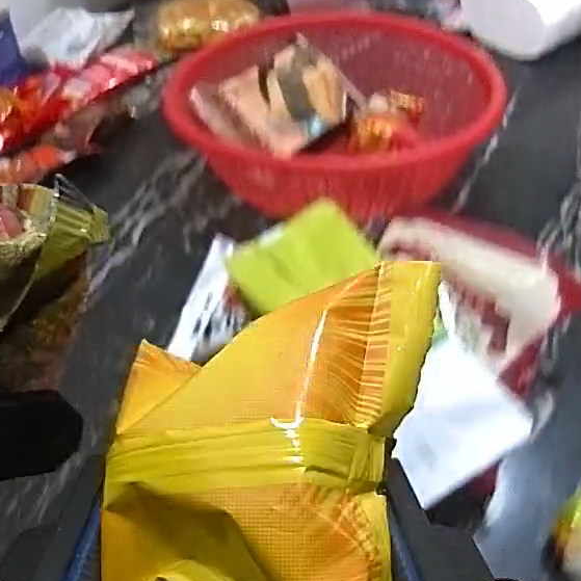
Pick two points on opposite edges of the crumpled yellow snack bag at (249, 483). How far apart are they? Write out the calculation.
Real size ≈ 4.3 cm
Edge pixels: (104, 476), (382, 491)
Size in pixels = √((382 - 104)² + (491 - 476)²) = 278 px
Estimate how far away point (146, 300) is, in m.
0.31
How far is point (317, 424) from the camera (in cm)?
9.0
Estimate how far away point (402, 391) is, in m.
0.10
